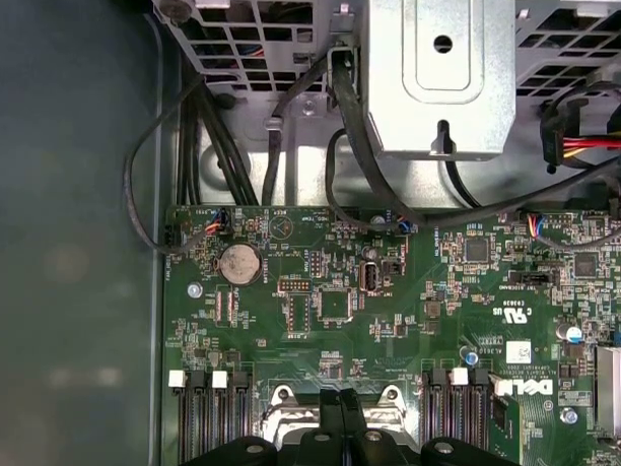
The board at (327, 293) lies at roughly 8.2in from the camera.
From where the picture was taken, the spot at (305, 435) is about 4.3in away.
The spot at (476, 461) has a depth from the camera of 3.8in.
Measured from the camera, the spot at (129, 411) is 6.9in away.
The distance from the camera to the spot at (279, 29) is 6.2in.
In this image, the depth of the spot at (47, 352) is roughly 4.8in.
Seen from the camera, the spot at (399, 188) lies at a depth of 8.8in.
